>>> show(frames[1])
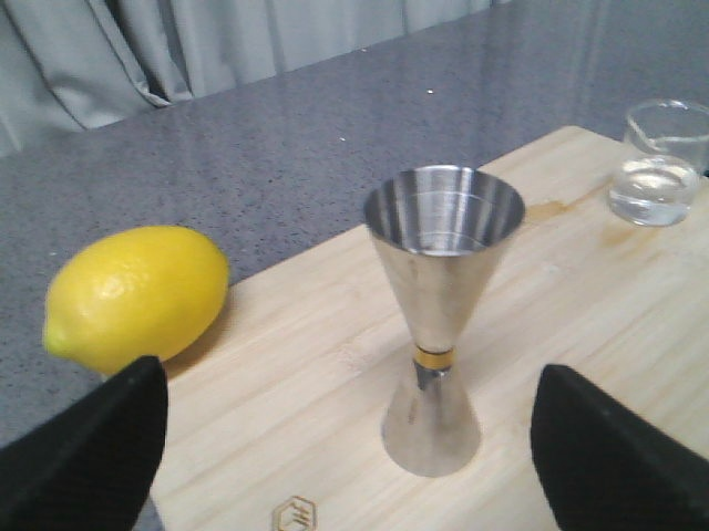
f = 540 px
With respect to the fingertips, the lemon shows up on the left side of the frame.
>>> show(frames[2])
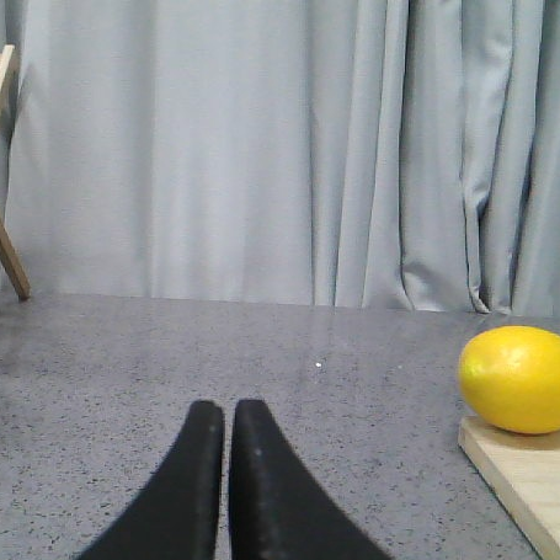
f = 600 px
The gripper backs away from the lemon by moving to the left.
